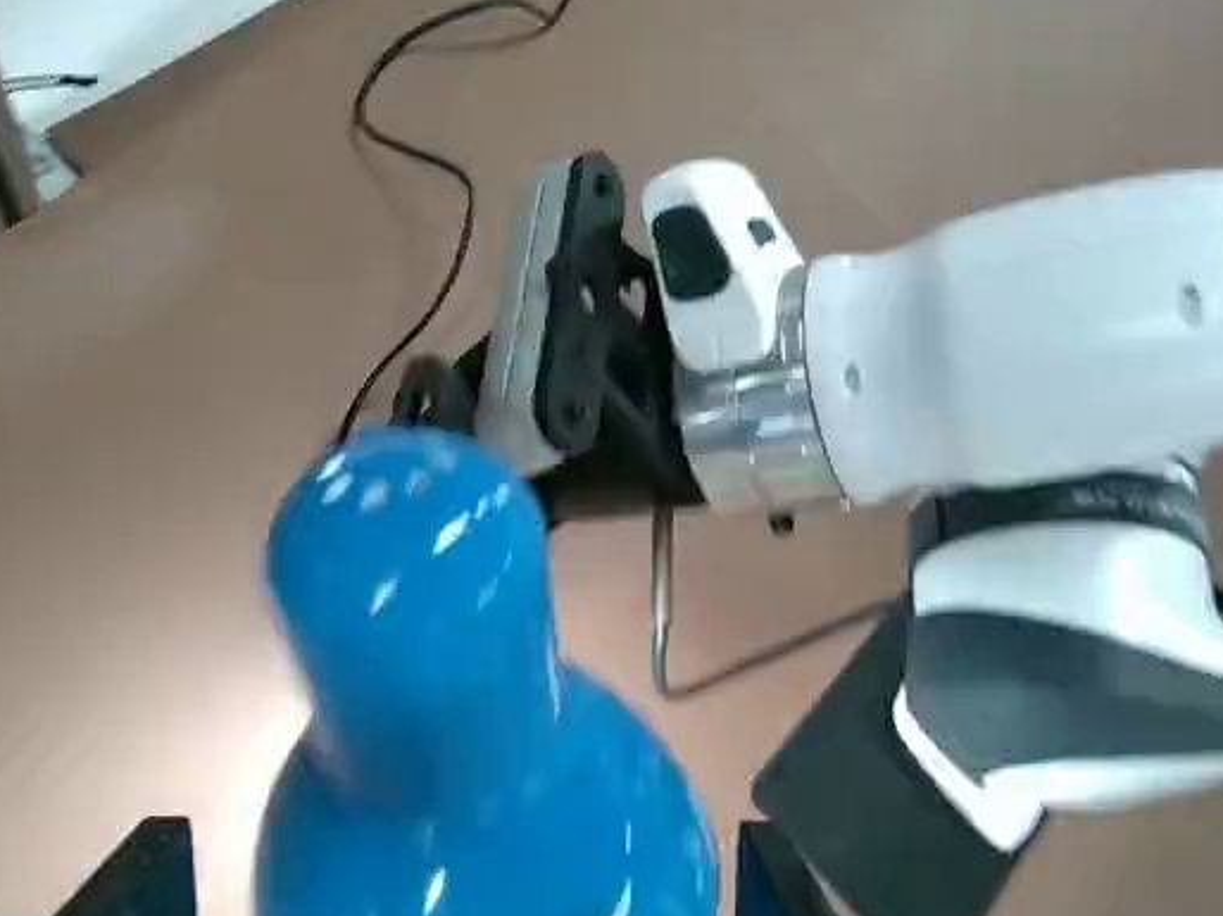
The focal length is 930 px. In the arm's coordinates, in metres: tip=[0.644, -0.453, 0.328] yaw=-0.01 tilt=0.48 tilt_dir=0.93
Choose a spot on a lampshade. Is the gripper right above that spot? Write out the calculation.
Lampshade: pixel (469, 786)
Going straight down, the gripper lands at: (471, 832)
Error right in the image ≈ -0.002 m
Error up in the image ≈ 0.008 m
Image right, in the arm's axes = (cos(yaw), sin(yaw)) = (cos(-0.01), sin(-0.01)) = (1.000, -0.010)
Image up, in the arm's axes = (-sin(yaw), cos(yaw)) = (0.010, 1.000)
Move = error right × image right + error up × image up = -0.002 × (1.000, -0.010) + 0.008 × (0.010, 1.000) = (-0.002, 0.008) m
New position = tip + move = (0.644, -0.453) + (-0.002, 0.008) = (0.642, -0.445) m
Distance to move = √((-0.002)² + 0.008²) = 0.008 m
Lined up (within 0.02 m)? 0.008 < 0.02, so yes
